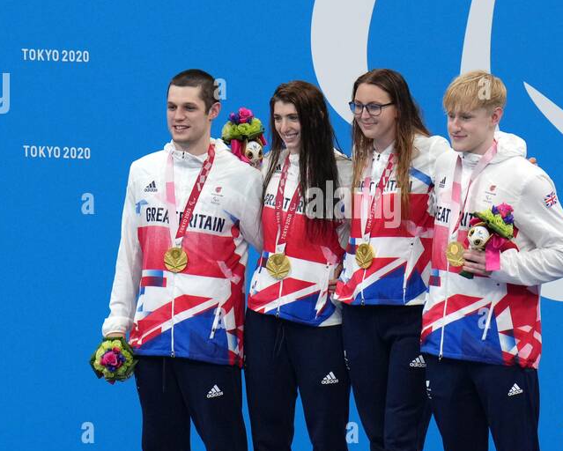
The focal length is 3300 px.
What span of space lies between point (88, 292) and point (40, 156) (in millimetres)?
636

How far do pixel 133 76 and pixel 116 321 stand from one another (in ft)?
10.2

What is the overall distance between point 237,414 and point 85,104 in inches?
135

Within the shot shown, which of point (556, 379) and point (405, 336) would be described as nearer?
point (405, 336)

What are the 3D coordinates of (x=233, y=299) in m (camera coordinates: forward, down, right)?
(11.12, 0.25, -0.16)

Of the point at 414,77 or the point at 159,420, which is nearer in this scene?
the point at 159,420

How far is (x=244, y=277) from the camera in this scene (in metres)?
11.3

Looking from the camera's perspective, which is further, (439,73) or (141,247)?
(439,73)

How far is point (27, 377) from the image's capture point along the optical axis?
14563mm

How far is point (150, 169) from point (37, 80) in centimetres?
326

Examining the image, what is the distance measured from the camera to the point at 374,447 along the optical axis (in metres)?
11.0

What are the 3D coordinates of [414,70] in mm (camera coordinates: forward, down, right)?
(13488, -632, 544)

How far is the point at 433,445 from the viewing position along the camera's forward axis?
1352 cm

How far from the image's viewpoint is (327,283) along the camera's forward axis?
1092cm

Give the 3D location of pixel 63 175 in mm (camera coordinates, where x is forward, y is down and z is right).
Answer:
(14440, -217, -950)

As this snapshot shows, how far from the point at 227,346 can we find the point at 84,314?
3435 mm

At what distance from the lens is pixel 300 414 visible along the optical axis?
14.0 m

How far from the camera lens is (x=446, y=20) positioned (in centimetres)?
1337

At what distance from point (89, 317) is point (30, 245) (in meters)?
0.44

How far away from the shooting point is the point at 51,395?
14.5 metres

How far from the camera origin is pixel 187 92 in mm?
11059
